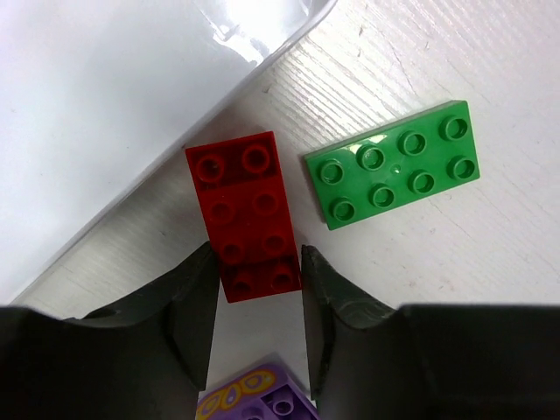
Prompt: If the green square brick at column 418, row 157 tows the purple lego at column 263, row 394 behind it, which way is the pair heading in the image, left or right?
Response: right

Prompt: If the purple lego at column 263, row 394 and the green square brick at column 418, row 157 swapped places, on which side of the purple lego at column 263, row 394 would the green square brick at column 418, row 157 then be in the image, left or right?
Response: left

